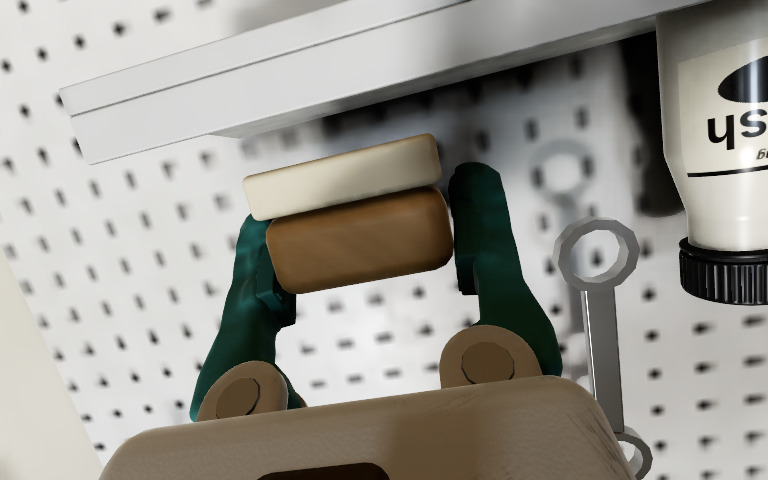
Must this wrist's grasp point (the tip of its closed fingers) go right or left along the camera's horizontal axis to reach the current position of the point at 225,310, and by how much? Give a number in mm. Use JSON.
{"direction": "left", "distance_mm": 38}

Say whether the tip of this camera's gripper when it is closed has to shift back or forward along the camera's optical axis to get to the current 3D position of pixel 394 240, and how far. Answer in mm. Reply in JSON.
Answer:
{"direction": "back", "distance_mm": 36}

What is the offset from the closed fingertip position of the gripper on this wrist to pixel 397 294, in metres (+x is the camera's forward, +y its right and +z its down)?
(0.083, 0.013, 0.042)

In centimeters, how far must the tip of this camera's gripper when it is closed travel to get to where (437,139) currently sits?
8.2

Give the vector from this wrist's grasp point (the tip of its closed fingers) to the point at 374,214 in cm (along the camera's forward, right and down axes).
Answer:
(-3.7, 0.3, 0.4)

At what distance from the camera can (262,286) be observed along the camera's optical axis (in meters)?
0.095

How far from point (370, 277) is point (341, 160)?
0.031 m

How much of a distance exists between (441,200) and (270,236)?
0.045m

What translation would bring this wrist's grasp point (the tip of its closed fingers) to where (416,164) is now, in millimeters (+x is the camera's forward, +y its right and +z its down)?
(-41, 13, -8)

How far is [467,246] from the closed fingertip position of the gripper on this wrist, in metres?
0.045

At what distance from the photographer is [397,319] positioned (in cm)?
20.9

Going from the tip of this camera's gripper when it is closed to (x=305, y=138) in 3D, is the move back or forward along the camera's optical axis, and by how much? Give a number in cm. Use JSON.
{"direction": "forward", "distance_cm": 6.7}

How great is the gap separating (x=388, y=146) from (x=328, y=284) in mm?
39

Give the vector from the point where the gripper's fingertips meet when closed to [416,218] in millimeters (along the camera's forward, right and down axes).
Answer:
(-38, 13, 5)

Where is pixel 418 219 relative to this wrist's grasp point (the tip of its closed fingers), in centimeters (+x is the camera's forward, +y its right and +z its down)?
(-3.8, 1.4, 0.5)

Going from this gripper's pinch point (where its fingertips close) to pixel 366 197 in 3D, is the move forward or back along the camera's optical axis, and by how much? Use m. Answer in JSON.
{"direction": "back", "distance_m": 0.037}

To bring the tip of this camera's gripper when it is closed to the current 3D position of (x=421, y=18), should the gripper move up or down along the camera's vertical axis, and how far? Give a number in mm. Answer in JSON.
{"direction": "up", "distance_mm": 45}

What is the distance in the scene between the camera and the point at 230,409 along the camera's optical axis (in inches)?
2.68

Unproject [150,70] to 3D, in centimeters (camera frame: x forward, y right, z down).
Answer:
(9.3, -6.4, -4.6)

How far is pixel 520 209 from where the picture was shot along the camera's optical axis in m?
0.188
